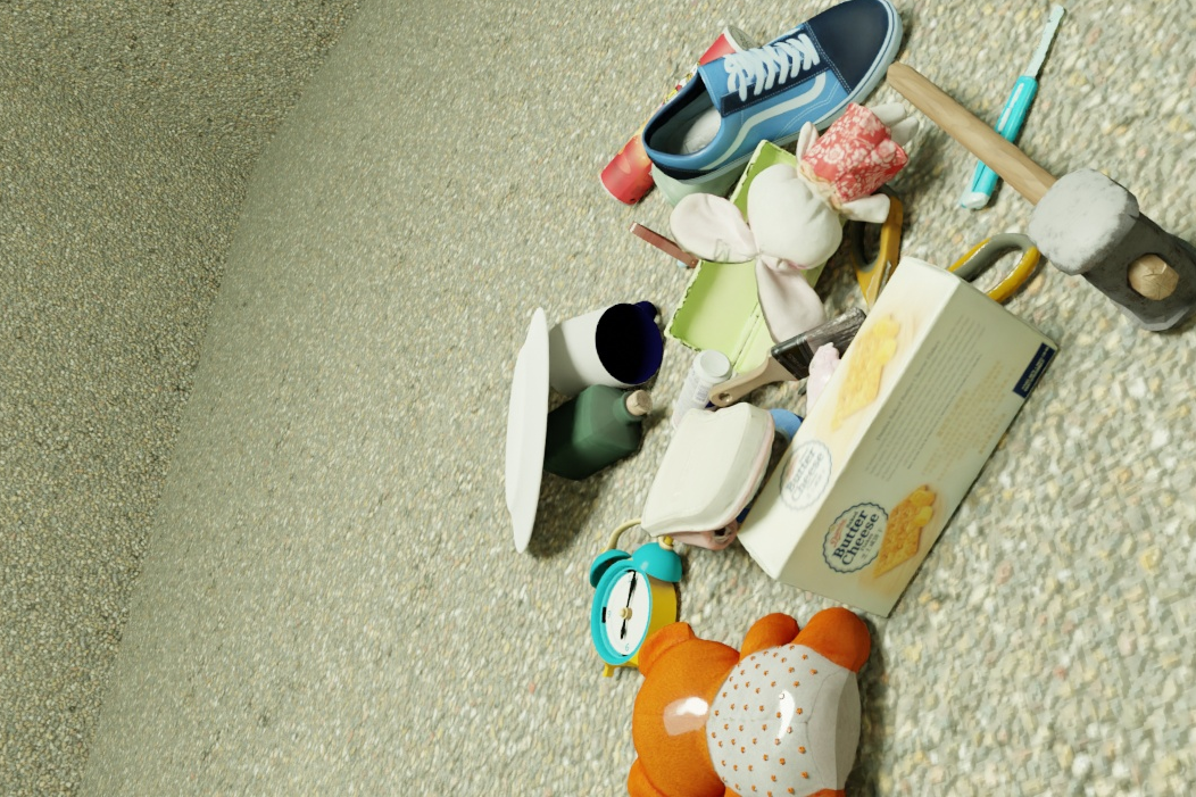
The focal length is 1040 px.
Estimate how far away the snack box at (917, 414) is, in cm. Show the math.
Edge pixels: (987, 296), (798, 589)
Real size parallel to the image plane ≈ 21.6 cm
Apparent size = sqrt((987 - 798)^2 + (589 - 296)^2) = 349 px
Depth = focal length * real size / apparent size = 1040 * 21.6 / 349 = 64.4 cm
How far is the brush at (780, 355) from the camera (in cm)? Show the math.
Edge pixels: (709, 392), (865, 318)
Real size parallel to the image plane ≈ 12.8 cm
Apparent size = sqrt((865 - 709)^2 + (392 - 318)^2) = 173 px
Depth = focal length * real size / apparent size = 1040 * 12.8 / 173 = 76.9 cm
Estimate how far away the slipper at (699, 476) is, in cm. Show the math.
Edge pixels: (740, 403), (682, 543)
Real size parallel to the image plane ≈ 11.0 cm
Apparent size = sqrt((740 - 682)^2 + (543 - 403)^2) = 152 px
Depth = focal length * real size / apparent size = 1040 * 11.0 / 152 = 75.3 cm
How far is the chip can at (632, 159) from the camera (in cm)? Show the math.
Edge pixels: (748, 38), (612, 197)
Real size parallel to the image plane ≈ 21.8 cm
Apparent size = sqrt((748 - 612)^2 + (197 - 38)^2) = 209 px
Depth = focal length * real size / apparent size = 1040 * 21.8 / 209 = 108.5 cm
